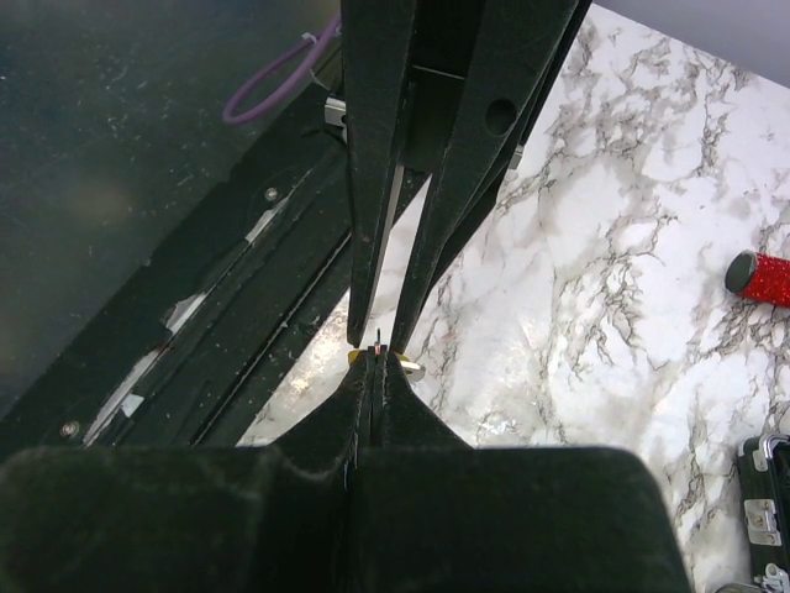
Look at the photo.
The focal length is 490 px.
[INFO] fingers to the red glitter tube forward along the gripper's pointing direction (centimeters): 18.6
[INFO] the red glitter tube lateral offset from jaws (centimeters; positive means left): -30.6
